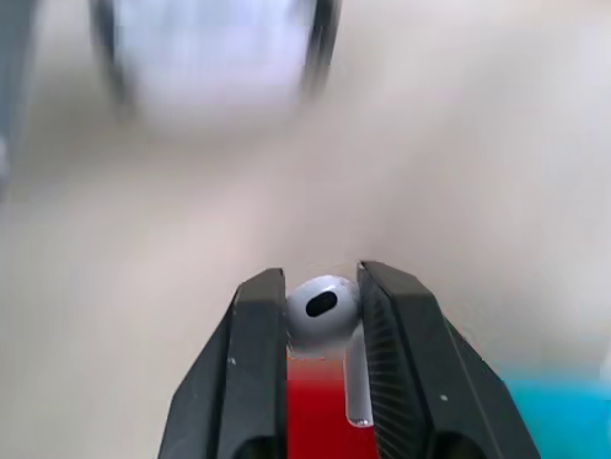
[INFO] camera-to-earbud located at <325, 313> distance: 9 cm.
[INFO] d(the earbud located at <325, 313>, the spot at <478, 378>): 3 cm.
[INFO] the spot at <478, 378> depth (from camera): 7 cm.
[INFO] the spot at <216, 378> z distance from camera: 7 cm.
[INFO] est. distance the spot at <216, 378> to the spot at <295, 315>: 3 cm.
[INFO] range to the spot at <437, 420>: 6 cm.
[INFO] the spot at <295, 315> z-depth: 9 cm.
